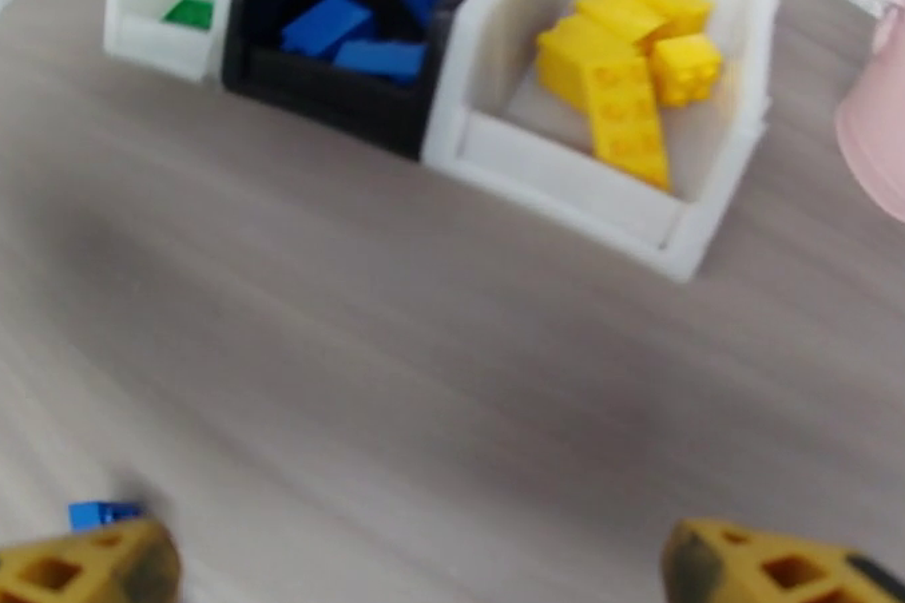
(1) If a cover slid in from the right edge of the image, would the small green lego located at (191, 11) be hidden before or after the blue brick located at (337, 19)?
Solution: after
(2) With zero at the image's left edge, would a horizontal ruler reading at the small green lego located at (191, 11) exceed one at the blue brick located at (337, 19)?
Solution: no
